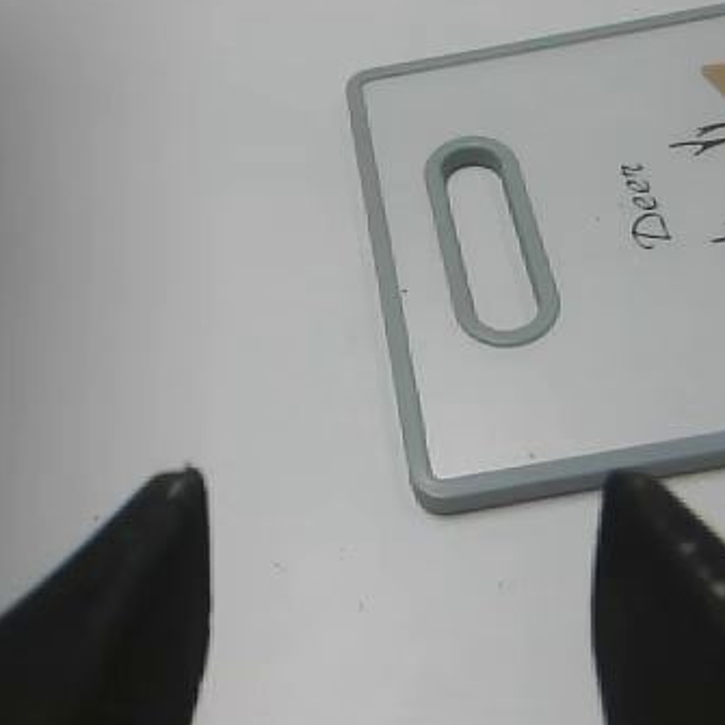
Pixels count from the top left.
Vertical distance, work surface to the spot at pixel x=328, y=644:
0.0cm.
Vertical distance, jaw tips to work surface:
21.4cm.
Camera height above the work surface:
32.7cm.
